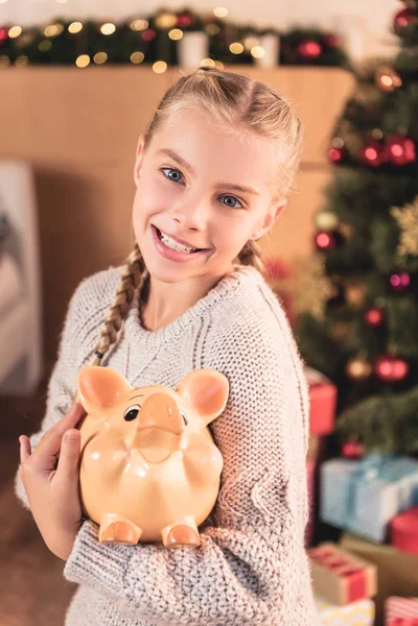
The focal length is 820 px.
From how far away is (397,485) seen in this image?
2.06 meters

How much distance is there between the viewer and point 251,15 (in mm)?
3699

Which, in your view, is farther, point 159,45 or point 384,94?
point 159,45

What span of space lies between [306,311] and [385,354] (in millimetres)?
309

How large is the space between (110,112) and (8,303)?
3.19 ft

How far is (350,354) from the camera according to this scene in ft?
7.77

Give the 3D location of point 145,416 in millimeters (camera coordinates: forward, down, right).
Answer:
(794, 101, -61)

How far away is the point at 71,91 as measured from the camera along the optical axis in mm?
3475

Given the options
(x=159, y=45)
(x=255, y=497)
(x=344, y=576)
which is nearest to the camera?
(x=255, y=497)

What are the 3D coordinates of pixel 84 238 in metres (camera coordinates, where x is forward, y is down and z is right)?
(3.65, -0.33, -0.56)

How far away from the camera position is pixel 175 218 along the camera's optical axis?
0.93 metres

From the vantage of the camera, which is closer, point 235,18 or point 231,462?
point 231,462

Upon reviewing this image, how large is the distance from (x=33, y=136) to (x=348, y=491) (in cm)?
221

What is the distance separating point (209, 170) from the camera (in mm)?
913

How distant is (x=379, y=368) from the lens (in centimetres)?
217

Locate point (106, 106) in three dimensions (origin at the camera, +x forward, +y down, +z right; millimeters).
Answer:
(3471, -874, -436)

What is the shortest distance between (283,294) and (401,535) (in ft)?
3.82

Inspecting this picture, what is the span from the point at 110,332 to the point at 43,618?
3.93ft

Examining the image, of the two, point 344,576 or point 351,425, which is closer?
point 344,576

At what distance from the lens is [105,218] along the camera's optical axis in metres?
3.59

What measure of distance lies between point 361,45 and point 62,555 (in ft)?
10.0

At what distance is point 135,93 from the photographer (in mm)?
3434

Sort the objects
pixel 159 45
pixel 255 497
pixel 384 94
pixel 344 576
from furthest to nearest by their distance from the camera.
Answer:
1. pixel 159 45
2. pixel 384 94
3. pixel 344 576
4. pixel 255 497
